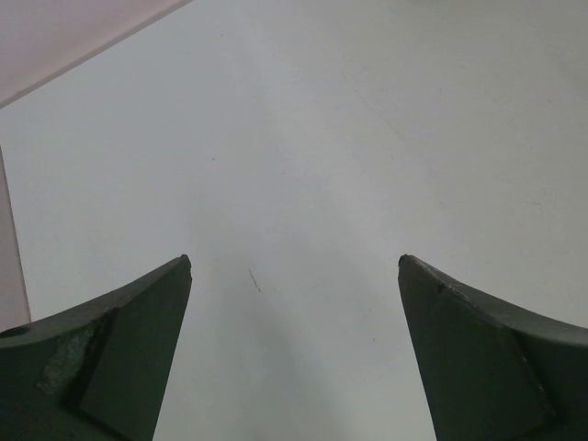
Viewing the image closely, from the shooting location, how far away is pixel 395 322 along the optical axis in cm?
31.4

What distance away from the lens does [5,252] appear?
429mm

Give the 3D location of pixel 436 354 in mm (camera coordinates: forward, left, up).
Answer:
(110, -43, -40)

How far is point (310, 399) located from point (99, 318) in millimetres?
267

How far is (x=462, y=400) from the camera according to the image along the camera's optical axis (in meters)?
0.09

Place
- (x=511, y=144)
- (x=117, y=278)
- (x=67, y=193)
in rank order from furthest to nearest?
(x=67, y=193), (x=117, y=278), (x=511, y=144)

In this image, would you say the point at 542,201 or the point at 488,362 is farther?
the point at 542,201

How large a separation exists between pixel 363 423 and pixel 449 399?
227mm

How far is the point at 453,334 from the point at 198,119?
0.39 m

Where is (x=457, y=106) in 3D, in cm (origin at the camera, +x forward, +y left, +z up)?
(36.1, -16.3, 11.9)

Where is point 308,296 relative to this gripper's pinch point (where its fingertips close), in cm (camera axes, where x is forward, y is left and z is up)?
(18.7, -1.2, -5.1)

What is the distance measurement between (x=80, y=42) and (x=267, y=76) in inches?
11.29

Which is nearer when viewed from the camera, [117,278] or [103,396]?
[103,396]

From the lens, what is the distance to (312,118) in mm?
391

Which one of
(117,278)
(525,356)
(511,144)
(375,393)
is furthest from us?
(117,278)

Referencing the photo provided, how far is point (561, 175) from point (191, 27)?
459 mm

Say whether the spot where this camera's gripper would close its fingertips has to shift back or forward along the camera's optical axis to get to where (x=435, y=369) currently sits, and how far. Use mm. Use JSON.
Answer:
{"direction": "back", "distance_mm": 38}

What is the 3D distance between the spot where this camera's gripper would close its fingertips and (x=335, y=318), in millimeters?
193

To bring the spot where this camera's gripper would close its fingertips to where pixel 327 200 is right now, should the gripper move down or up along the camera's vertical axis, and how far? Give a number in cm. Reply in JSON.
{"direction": "up", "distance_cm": 4.0}

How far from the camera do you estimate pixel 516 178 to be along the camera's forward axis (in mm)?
329

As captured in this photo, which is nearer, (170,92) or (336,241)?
(336,241)

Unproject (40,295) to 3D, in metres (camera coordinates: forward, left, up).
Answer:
(0.395, 0.285, -0.080)

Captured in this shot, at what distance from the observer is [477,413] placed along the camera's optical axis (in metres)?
0.09

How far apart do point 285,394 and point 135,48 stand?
46.6cm

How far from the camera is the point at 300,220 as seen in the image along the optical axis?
1.180 ft

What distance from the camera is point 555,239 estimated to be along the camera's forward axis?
30.8 cm

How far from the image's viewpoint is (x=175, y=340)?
13.4 centimetres
